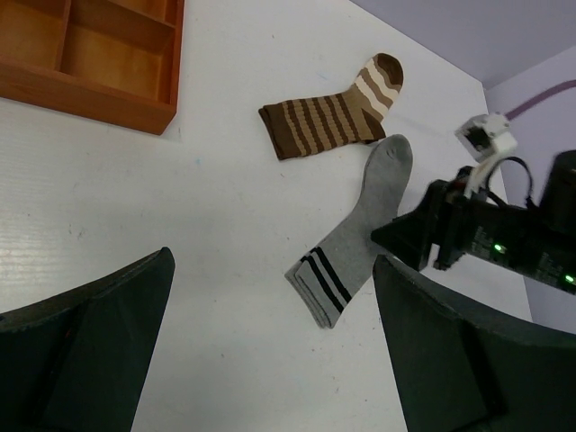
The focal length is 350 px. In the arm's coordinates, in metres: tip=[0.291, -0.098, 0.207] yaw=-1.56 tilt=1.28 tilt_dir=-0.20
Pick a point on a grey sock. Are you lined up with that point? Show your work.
Grey sock: pixel (333, 272)
Where the gripper would land if lowered vertically: (147, 297)
Error right in the picture ≈ 0.212 m
Error up in the picture ≈ 0.047 m
Picture right, in the arm's axes = (cos(yaw), sin(yaw)) = (cos(-1.56), sin(-1.56)) = (0.011, -1.000)
Picture up, in the arm's axes = (-sin(yaw), cos(yaw)) = (1.000, 0.011)
Move = error right · picture right + error up · picture up = 0.212 · (0.011, -1.000) + 0.047 · (1.000, 0.011) = (0.049, -0.211) m
Goal = tip + move = (0.291, -0.098) + (0.049, -0.211) = (0.340, -0.309) m
Distance to move = √(0.049² + (-0.211)²) = 0.217 m
Lined up (within 0.02 m)? 0.217 ≥ 0.02, so no
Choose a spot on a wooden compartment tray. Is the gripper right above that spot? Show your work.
Wooden compartment tray: pixel (93, 58)
Where the gripper would land if lowered vertically: (147, 297)
Error right in the picture ≈ -0.081 m
Error up in the picture ≈ 0.206 m
Picture right, in the arm's axes = (cos(yaw), sin(yaw)) = (cos(-1.56), sin(-1.56)) = (0.011, -1.000)
Picture up, in the arm's axes = (-sin(yaw), cos(yaw)) = (1.000, 0.011)
Move = error right · picture right + error up · picture up = -0.081 · (0.011, -1.000) + 0.206 · (1.000, 0.011) = (0.205, 0.083) m
Goal = tip + move = (0.291, -0.098) + (0.205, 0.083) = (0.496, -0.015) m
Distance to move = √(0.205² + 0.083²) = 0.221 m
Lined up (within 0.02 m)? 0.221 ≥ 0.02, so no
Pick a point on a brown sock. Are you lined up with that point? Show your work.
Brown sock: pixel (315, 125)
Where the gripper would land if lowered vertically: (147, 297)
Error right in the picture ≈ 0.176 m
Error up in the picture ≈ 0.233 m
Picture right, in the arm's axes = (cos(yaw), sin(yaw)) = (cos(-1.56), sin(-1.56)) = (0.011, -1.000)
Picture up, in the arm's axes = (-sin(yaw), cos(yaw)) = (1.000, 0.011)
Move = error right · picture right + error up · picture up = 0.176 · (0.011, -1.000) + 0.233 · (1.000, 0.011) = (0.235, -0.173) m
Goal = tip + move = (0.291, -0.098) + (0.235, -0.173) = (0.526, -0.271) m
Distance to move = √(0.235² + (-0.173)²) = 0.292 m
Lined up (within 0.02 m)? 0.292 ≥ 0.02, so no
